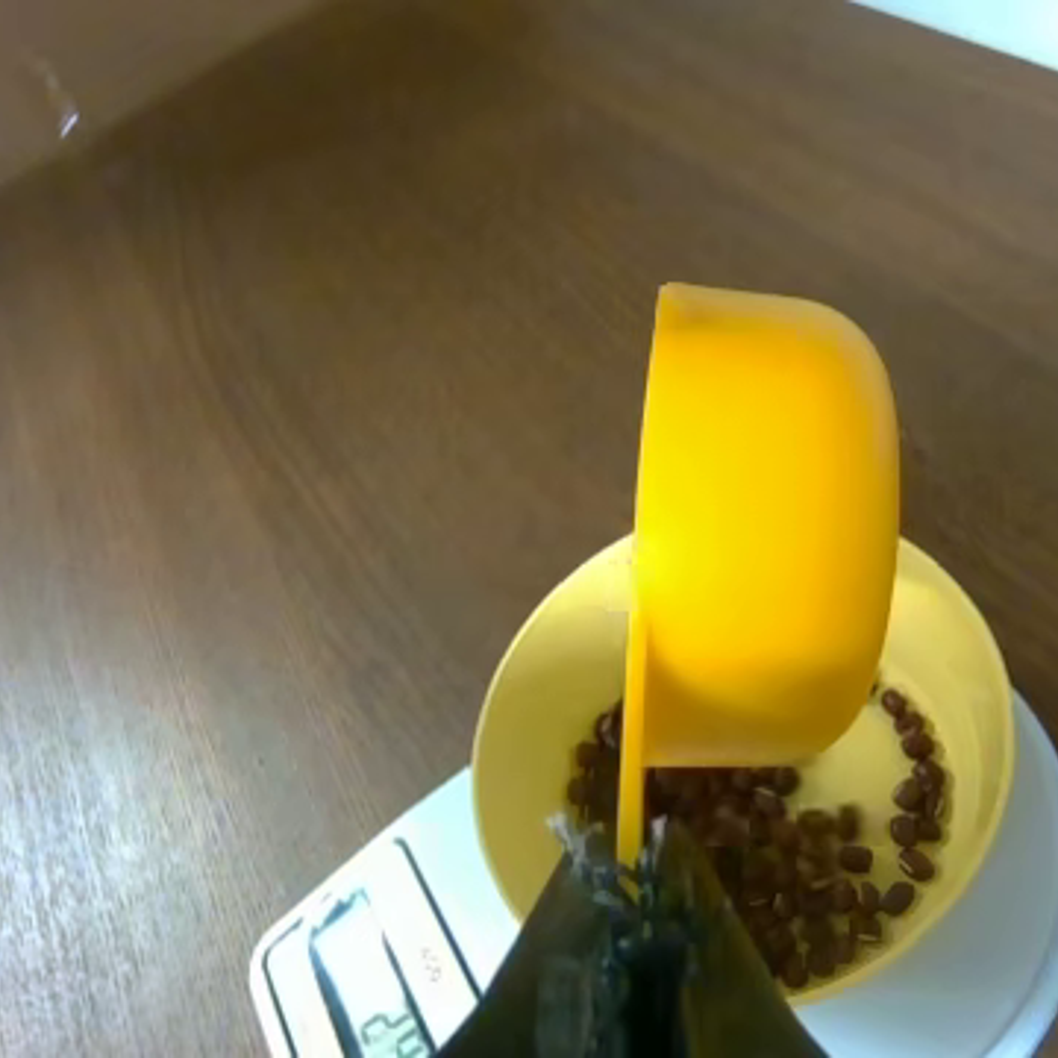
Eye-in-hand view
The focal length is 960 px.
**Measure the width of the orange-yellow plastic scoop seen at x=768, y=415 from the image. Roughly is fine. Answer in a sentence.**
It's about 3 centimetres across.

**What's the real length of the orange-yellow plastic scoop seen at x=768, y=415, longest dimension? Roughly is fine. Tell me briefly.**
Approximately 6 centimetres.

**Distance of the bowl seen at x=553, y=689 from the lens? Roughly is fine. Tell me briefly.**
Maybe 24 centimetres.

